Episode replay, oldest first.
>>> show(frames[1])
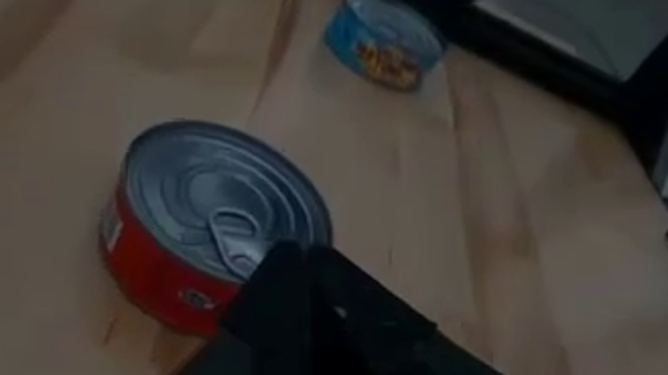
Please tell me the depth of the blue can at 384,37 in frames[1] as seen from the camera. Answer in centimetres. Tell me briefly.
Along the camera's viewing axis, the blue can at 384,37 in frames[1] is 45.0 cm out.
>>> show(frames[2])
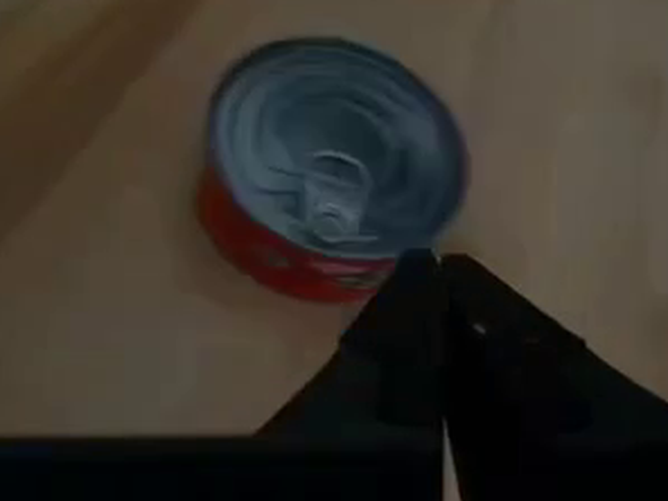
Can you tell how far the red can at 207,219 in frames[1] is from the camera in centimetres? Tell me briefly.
Measured from the camera, the red can at 207,219 in frames[1] is 23.5 cm away.
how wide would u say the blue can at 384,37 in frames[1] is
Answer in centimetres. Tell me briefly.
Measured across, the blue can at 384,37 in frames[1] comes to 8.0 cm.
